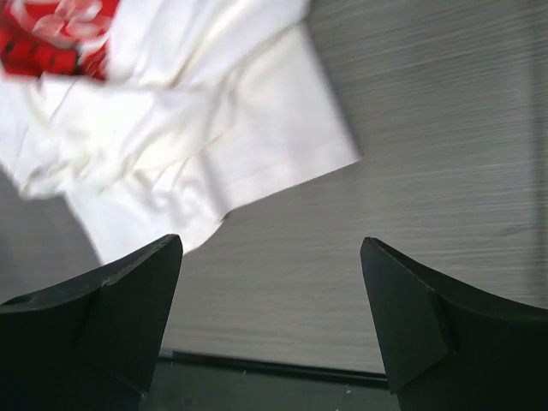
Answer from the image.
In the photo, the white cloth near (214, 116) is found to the left of the gripper.
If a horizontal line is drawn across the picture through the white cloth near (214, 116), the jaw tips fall below it.
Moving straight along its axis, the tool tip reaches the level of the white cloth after 0.171 metres.
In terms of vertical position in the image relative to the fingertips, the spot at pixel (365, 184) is further up.
